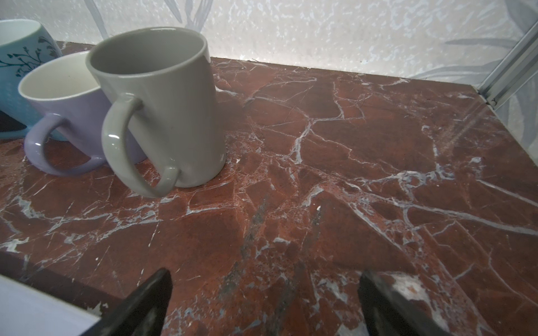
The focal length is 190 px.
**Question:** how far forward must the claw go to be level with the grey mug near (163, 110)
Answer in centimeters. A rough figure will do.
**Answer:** Ignoring sideways offset, the grey mug near (163, 110) is ahead of the fingertips along the gripper's pointing direction by 7 cm.

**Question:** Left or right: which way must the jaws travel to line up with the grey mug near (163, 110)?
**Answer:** Relative to the gripper, the grey mug near (163, 110) is on the left.

